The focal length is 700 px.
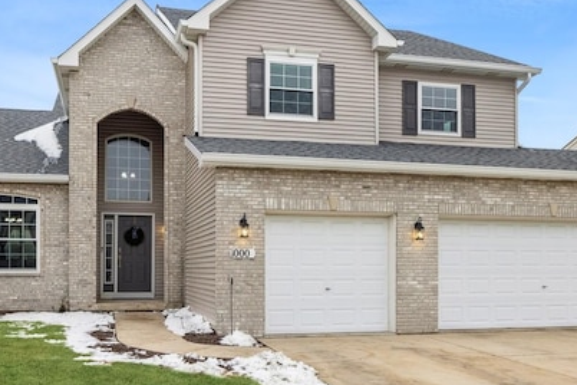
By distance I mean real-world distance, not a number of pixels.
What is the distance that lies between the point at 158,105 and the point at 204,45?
8.49ft

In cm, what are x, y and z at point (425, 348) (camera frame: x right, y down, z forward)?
(229, 260, 1196)

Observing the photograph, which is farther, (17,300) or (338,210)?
(17,300)

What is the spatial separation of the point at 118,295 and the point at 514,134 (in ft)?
37.5

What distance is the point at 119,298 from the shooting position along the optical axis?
61.3 ft

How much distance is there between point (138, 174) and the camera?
62.2 feet

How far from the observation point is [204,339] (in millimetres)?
12227

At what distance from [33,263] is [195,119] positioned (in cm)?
535

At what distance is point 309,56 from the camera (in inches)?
628

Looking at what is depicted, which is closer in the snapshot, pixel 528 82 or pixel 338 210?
pixel 338 210

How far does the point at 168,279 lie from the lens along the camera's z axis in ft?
56.6

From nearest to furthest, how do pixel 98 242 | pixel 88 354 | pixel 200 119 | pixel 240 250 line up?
1. pixel 88 354
2. pixel 240 250
3. pixel 200 119
4. pixel 98 242

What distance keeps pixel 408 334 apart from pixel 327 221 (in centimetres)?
267

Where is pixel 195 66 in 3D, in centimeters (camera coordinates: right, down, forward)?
(-205, -278, 1543)

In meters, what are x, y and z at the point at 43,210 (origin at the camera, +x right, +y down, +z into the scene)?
(-5.87, 0.43, 16.75)

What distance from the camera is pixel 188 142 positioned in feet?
46.6

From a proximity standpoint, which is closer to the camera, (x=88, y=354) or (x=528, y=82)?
(x=88, y=354)

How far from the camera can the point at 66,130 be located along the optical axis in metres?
19.4

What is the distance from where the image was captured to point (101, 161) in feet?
61.0

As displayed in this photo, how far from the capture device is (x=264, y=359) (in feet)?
33.0

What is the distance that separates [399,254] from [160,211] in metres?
7.65

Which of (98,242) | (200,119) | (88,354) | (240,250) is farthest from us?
(98,242)

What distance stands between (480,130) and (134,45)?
9.17 meters
